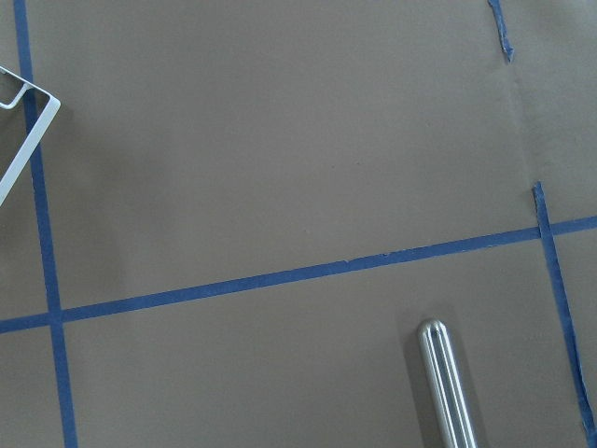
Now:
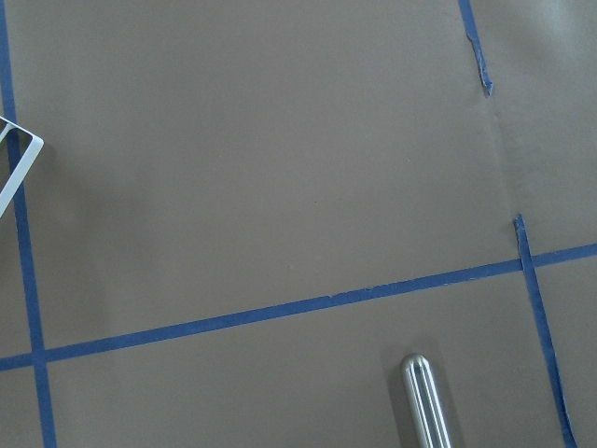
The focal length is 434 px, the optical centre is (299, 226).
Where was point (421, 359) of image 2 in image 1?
[438, 324]
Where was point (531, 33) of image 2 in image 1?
out of view
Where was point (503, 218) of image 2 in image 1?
[522, 186]
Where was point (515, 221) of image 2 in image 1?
[534, 189]
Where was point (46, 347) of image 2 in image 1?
[62, 307]
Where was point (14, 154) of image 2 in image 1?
[31, 114]
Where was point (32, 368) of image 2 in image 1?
[48, 328]
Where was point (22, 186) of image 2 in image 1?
[39, 147]
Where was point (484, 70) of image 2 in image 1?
[505, 36]
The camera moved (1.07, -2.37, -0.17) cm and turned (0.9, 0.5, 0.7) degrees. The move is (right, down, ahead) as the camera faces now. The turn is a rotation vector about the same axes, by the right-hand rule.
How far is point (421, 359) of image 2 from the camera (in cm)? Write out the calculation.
Match in image 1: (438, 324)
Lens distortion: small
Without the rotation = (438, 324) rotated by (-0.9, -0.5, -0.7) degrees = (436, 329)
Shift in y = 329 - 359 = -30 px
Pixels from centre = 329 - 226 = 103 px
Depth = (focal length × move down - pixels from centre × move ahead) / shift = (434 × (-2.37) - 103 × (-0.17)) / (-30) = (-1028.58 - (-17.51)) / (-30) = -1011.07 / (-30) = 33.7 cm
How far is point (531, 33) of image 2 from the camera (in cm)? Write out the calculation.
Match in image 1: out of view, so can't triangulate
Depth ≈ 38.5 cm
